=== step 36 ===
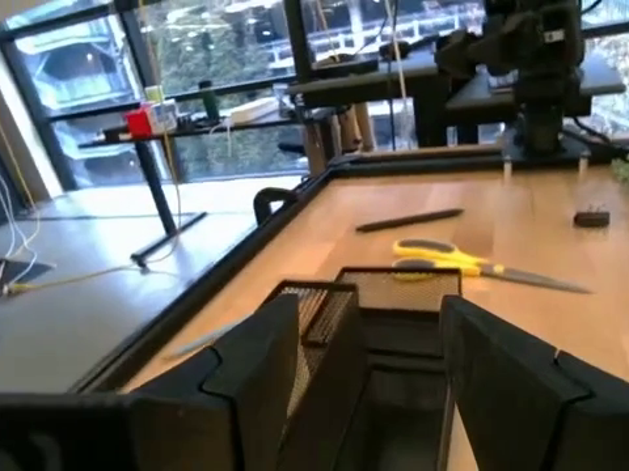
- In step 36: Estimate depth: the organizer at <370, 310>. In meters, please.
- 0.39 metres.
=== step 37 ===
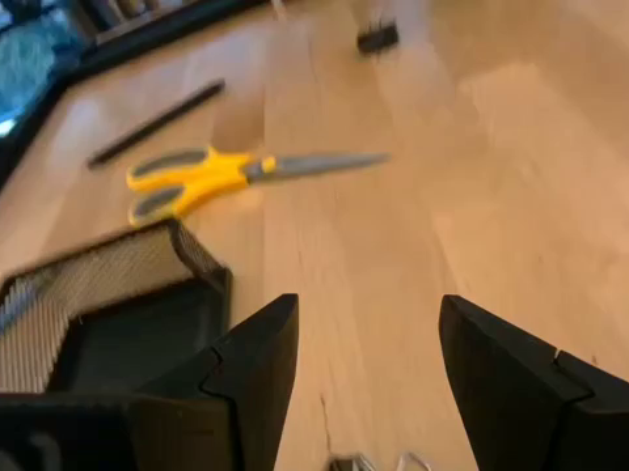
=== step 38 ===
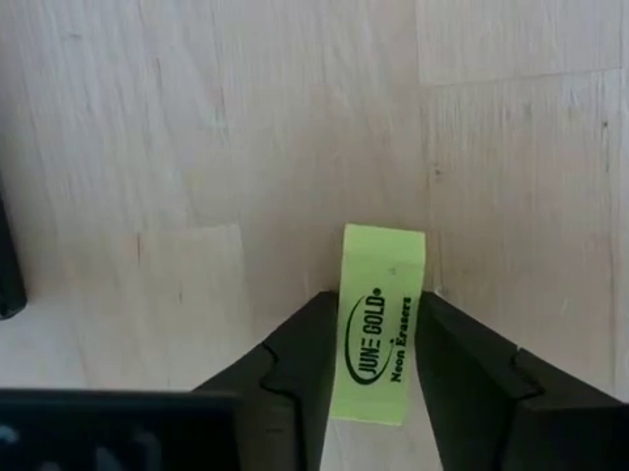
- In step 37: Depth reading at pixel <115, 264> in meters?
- 0.28 metres.
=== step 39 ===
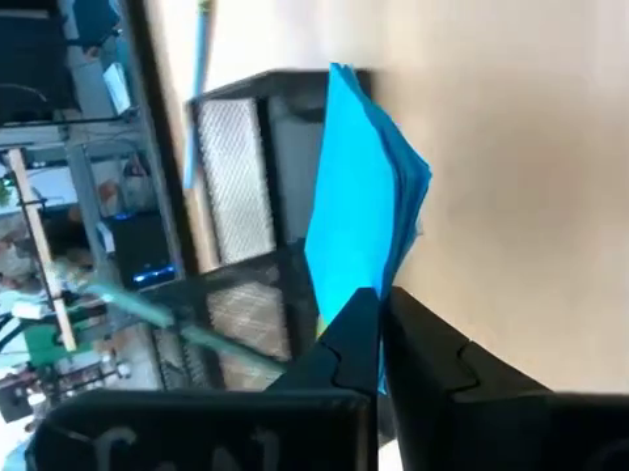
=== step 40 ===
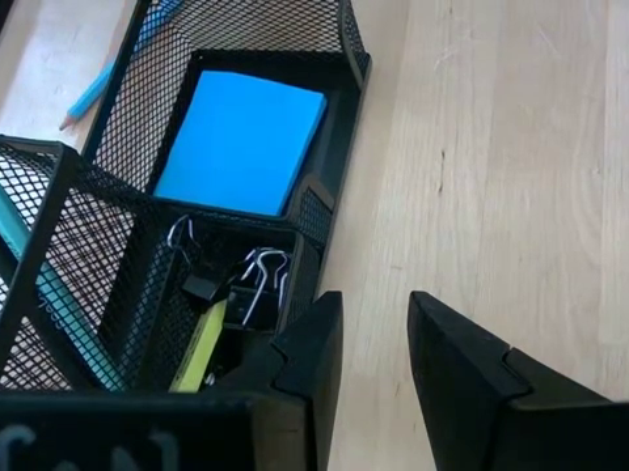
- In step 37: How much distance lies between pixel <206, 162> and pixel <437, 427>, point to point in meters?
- 0.23 metres.
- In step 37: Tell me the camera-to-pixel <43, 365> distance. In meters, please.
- 0.25 metres.
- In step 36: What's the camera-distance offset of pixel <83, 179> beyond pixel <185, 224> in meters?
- 1.28 metres.
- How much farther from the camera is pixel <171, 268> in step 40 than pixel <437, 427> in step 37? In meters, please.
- 0.04 metres.
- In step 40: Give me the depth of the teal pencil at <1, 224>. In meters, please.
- 0.15 metres.
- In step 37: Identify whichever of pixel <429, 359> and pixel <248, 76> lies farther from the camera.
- Pixel <248, 76>.
